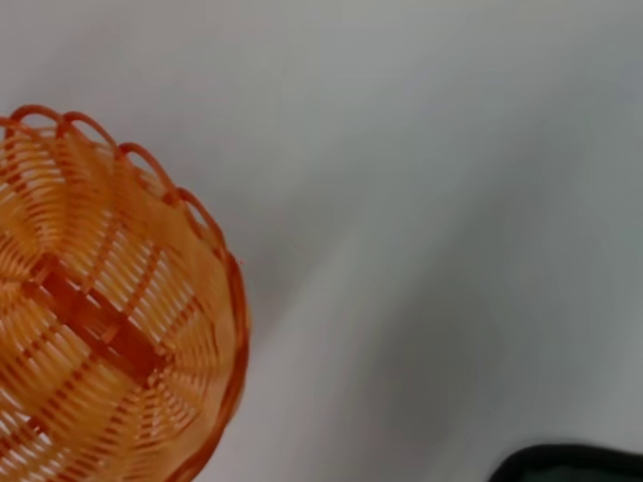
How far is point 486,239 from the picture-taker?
0.338 metres

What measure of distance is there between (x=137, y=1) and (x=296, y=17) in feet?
0.270

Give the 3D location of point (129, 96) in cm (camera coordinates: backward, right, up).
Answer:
(-37.3, -9.1, 6.9)

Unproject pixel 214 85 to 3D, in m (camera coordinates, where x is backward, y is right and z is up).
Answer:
(-0.367, -0.050, 0.073)

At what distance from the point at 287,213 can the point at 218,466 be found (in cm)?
11.5

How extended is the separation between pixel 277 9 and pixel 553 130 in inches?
5.40

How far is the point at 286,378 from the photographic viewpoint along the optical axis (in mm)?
342

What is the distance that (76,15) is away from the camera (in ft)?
1.282

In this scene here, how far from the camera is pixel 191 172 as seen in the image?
0.362 metres

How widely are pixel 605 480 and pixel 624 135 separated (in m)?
0.140

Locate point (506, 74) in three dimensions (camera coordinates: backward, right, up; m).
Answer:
(-0.347, 0.081, 0.073)

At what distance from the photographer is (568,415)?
32.3 cm

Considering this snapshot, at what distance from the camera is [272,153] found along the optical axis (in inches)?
14.06

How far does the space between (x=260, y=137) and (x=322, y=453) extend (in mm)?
143

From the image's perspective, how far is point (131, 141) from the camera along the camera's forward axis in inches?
14.50

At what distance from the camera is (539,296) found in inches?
13.04

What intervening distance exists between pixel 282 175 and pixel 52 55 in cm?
13.5

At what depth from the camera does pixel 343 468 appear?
333mm
